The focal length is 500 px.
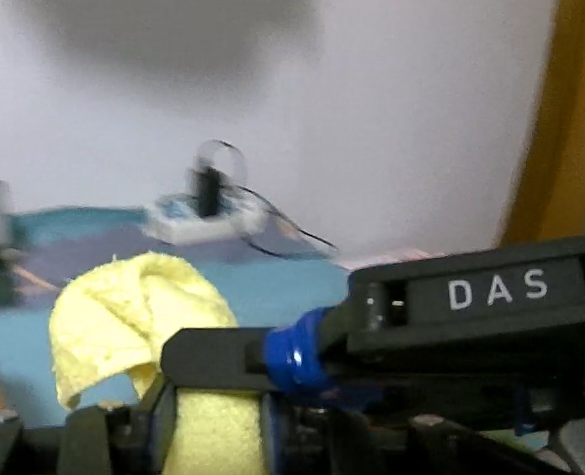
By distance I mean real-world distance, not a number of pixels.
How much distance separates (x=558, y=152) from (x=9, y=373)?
1.509m

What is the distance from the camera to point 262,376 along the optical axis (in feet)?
0.353

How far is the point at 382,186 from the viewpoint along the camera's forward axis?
1019mm

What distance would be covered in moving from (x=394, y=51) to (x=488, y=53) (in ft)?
1.105

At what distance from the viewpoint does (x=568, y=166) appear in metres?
1.343

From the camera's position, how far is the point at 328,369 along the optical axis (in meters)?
0.088

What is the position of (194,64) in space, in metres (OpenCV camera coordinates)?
(-0.134, -0.246, 0.663)

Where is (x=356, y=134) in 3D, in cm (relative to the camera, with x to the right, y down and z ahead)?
(12.1, -19.3, 91.1)

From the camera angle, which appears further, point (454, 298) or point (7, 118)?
point (7, 118)

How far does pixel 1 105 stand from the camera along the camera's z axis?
526 millimetres

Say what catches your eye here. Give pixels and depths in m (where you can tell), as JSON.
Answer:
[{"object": "cable", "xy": [282, 216]}, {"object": "yellow terry cloth", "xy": [213, 438], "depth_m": 0.118}]

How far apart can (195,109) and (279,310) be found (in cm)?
32.7

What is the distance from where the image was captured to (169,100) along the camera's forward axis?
667mm

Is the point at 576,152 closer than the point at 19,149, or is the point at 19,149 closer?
the point at 19,149

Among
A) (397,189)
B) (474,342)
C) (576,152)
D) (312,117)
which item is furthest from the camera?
(576,152)

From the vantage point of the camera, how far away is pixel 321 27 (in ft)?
2.495

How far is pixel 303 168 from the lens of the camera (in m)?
0.872

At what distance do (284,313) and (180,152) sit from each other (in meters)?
0.308
